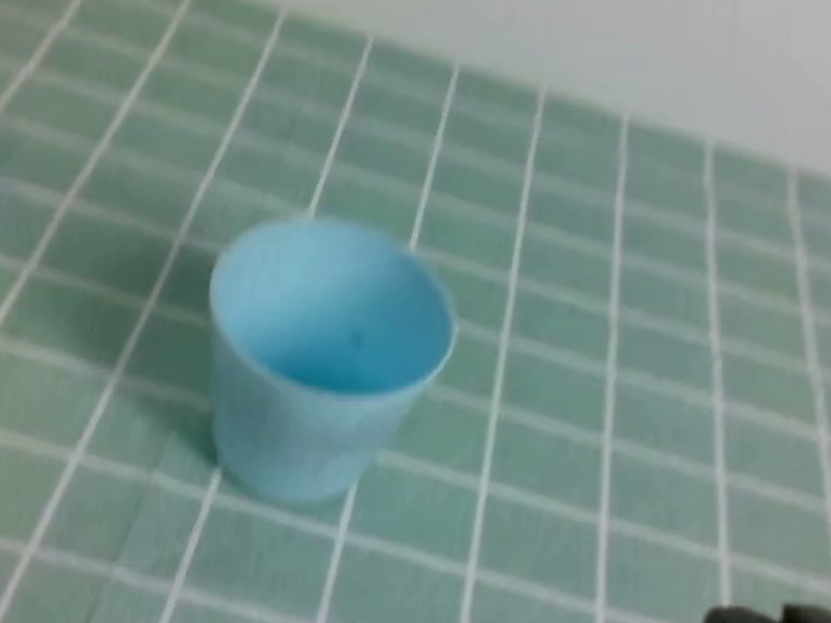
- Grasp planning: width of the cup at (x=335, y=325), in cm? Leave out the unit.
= 7.4
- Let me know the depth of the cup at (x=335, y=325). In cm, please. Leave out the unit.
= 38.4
